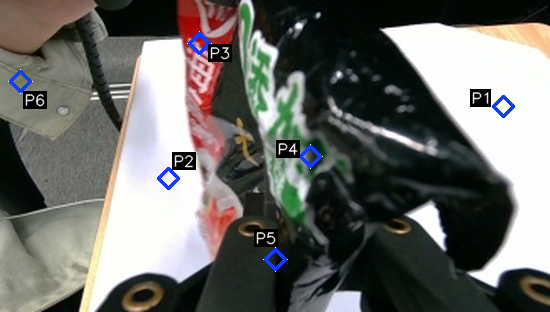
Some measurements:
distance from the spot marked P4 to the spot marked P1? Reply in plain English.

It comes to 394 mm.

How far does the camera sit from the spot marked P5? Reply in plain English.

It's about 67 mm away.

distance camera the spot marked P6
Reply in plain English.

I'd estimate 250 mm.

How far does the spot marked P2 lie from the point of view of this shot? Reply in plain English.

Roughly 305 mm from the viewpoint.

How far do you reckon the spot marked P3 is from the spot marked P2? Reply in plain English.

They're about 205 mm apart.

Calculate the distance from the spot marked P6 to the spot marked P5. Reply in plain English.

~278 mm

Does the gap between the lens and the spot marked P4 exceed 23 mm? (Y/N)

Y.

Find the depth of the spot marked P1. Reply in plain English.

359 mm, roughly.

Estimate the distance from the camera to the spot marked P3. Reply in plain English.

That's 123 mm.

